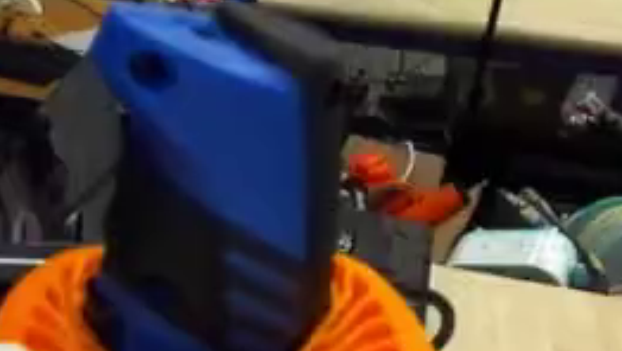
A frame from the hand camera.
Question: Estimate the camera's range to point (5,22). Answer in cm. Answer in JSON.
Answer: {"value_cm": 193}

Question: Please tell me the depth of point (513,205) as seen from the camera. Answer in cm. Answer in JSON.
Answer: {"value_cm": 128}

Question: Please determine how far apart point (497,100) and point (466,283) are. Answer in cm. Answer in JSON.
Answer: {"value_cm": 234}

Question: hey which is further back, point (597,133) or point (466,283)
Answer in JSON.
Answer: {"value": "point (597,133)"}

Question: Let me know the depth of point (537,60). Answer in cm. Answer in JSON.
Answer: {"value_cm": 267}

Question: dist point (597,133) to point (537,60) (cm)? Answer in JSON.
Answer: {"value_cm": 57}

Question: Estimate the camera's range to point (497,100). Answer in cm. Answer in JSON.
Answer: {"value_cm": 323}

